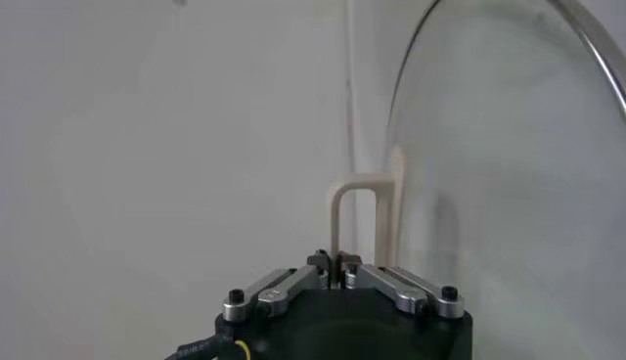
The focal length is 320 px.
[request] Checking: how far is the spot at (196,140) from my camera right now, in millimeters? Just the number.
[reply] 533
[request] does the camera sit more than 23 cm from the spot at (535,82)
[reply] no
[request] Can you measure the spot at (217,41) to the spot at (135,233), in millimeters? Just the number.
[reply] 352
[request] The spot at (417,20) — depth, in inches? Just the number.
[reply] 9.9
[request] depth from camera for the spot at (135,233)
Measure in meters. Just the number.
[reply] 0.560
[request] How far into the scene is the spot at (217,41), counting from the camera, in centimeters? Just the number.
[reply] 50.2
